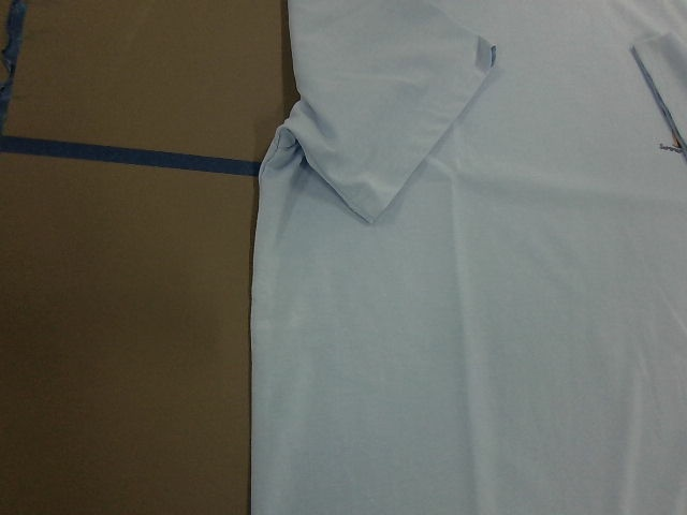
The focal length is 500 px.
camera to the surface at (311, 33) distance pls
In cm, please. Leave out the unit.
35.2

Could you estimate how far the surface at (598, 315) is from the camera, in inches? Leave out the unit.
14.1

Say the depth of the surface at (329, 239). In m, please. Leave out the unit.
0.318

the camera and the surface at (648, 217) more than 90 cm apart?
No.

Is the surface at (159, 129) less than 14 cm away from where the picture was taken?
No.

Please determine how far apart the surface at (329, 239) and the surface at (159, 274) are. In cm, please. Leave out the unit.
10.3

